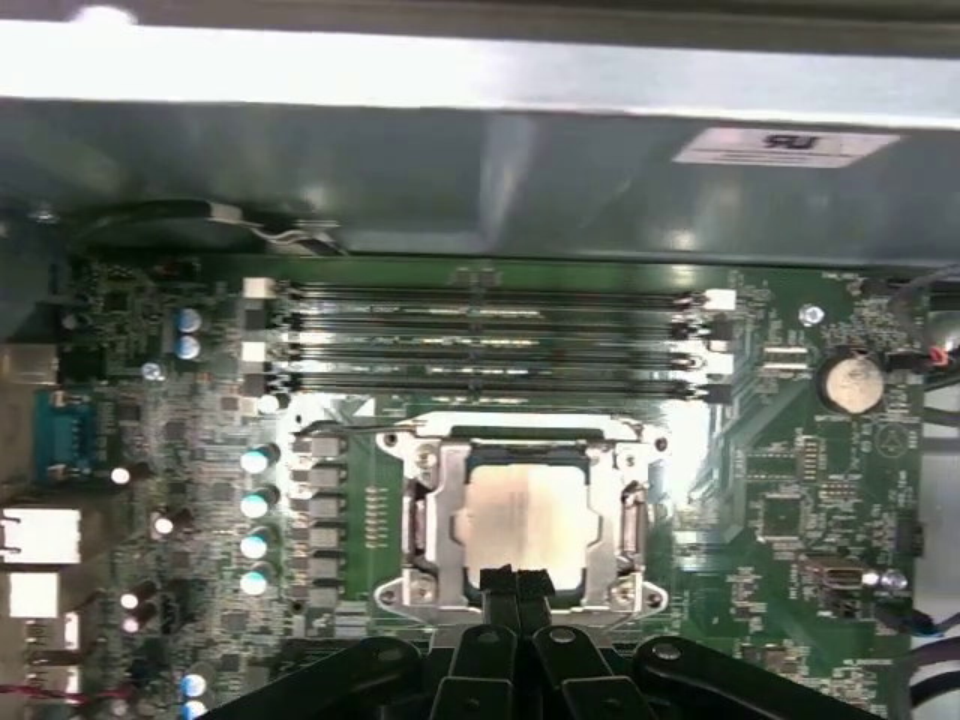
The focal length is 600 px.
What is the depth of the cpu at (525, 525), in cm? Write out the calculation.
True size ~ 4.9 cm
Opposite edges: (455, 522), (598, 529)
Size in the image = sqrt((598 - 455)**2 + (529 - 522)**2) = 143 px
Depth = focal length * true size / size in the image = 600 * 4.9 / 143 = 20.6 cm
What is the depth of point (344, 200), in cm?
15.0
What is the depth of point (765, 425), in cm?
21.3
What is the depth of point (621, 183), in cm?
12.2
